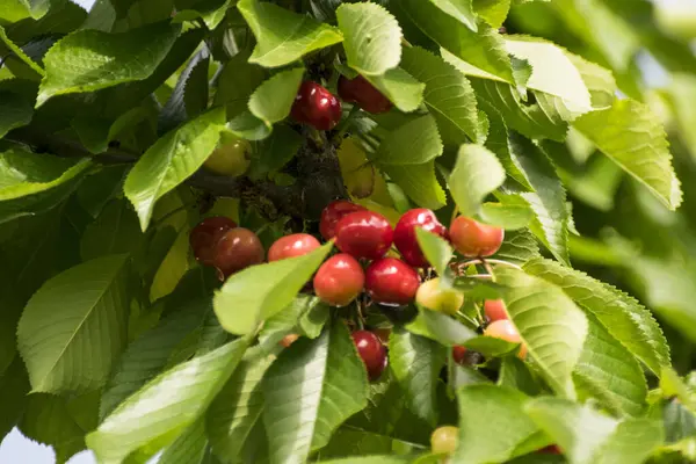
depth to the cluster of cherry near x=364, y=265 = 51.2 cm
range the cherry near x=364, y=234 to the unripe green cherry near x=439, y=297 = 4.0 cm
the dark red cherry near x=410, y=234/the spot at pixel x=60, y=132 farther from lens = The spot at pixel x=60, y=132
